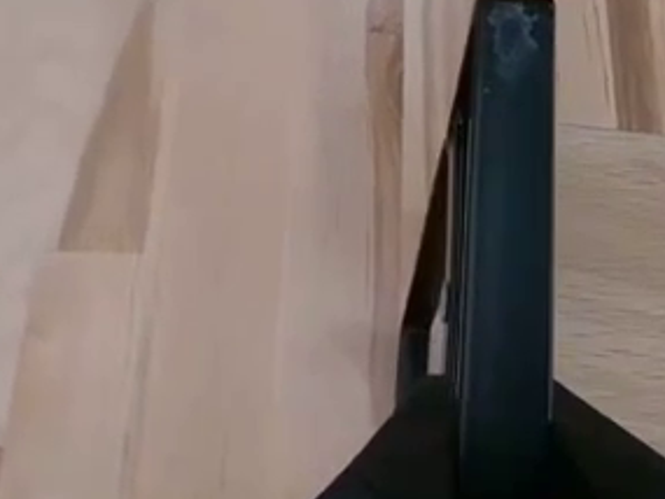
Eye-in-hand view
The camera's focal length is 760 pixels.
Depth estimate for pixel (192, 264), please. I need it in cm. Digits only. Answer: 28.9
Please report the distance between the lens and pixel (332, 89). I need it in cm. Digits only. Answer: 31.4
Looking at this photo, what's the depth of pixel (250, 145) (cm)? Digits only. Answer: 30.6
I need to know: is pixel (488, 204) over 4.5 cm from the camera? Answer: Yep.
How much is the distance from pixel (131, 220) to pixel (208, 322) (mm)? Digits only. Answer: 51
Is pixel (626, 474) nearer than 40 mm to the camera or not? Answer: Nope.
